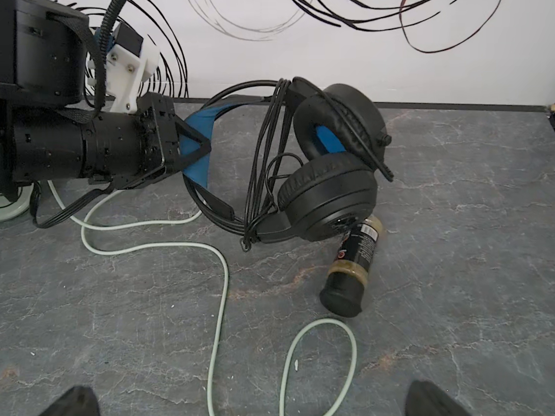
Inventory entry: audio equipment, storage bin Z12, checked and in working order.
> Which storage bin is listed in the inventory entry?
The entry lists storage bin Z12.
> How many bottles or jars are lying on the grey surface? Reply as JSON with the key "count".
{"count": 1}
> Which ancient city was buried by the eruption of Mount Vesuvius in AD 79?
Pompeii was buried by the eruption of Mount Vesuvius in AD 79.
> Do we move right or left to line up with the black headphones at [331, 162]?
right
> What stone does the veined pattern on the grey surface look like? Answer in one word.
Marble
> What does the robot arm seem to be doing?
It seems to be picking up or moving a pair of headphones by the headband.
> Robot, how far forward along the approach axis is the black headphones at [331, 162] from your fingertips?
8.2 inches
